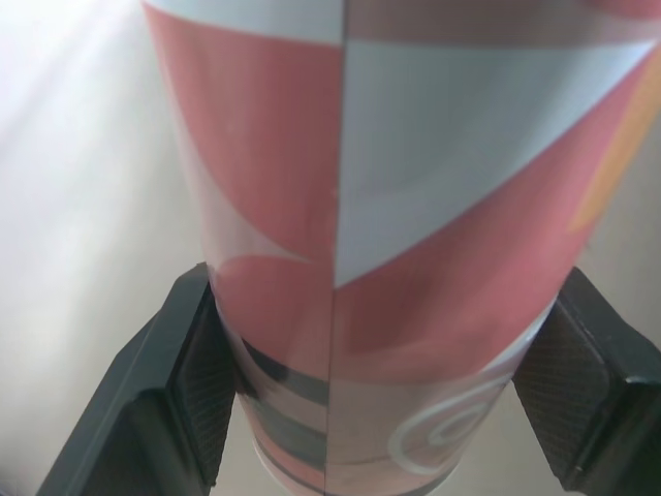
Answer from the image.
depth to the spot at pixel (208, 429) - 65 mm.
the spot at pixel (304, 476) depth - 74 mm.
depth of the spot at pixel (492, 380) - 65 mm.
